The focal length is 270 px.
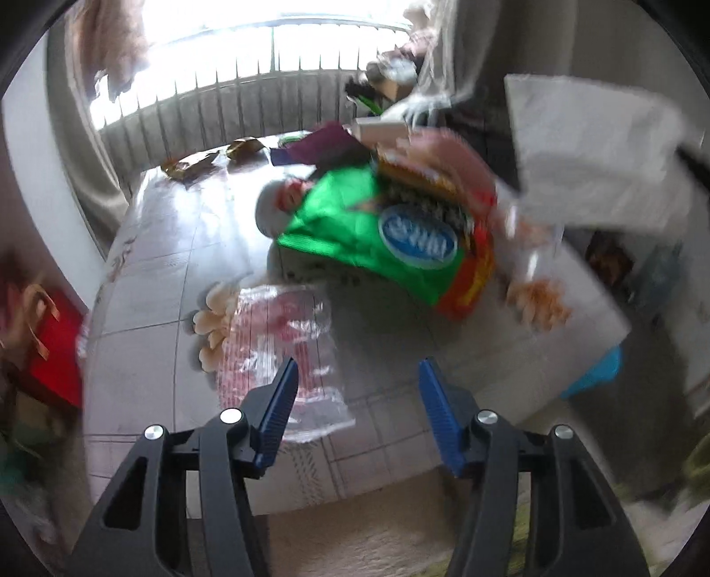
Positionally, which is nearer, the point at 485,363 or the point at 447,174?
the point at 485,363

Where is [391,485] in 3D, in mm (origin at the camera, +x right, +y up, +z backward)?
(22, -111, -136)

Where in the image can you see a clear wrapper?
(284, 351)

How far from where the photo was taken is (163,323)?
0.197 m

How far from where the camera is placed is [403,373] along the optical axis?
0.598 feet

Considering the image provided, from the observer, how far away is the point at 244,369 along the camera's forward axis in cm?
17.0

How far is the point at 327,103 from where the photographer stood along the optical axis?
1.696 metres

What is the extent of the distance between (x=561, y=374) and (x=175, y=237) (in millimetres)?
428

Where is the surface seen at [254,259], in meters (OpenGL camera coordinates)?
(-0.095, 0.038, -0.250)

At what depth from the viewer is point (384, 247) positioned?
176mm

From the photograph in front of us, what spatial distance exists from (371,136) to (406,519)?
0.492 metres

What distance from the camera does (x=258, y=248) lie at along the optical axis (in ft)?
0.854

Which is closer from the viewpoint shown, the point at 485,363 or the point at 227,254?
the point at 485,363

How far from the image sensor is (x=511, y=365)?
187 mm

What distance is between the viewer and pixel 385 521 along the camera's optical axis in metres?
0.141

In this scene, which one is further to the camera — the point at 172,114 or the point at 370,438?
the point at 172,114

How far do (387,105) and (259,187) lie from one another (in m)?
1.372

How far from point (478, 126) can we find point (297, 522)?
1340mm
